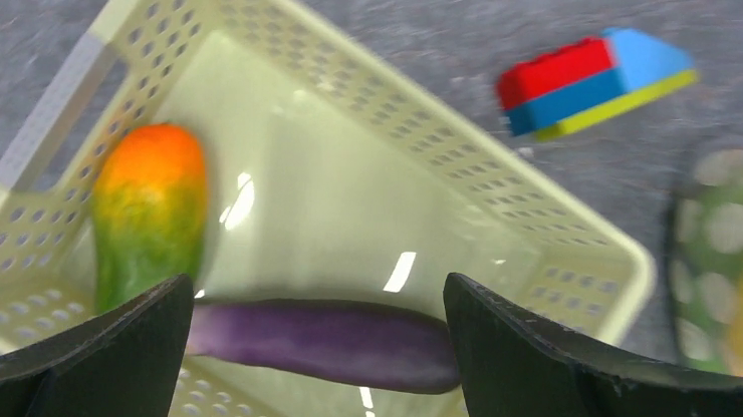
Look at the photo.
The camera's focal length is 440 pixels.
Q1. whats the distance to the blue-and-green block near x=650, y=70 from the gripper fingers
A rough figure will do. Tell me briefly.
A1. About 270 mm straight-line.

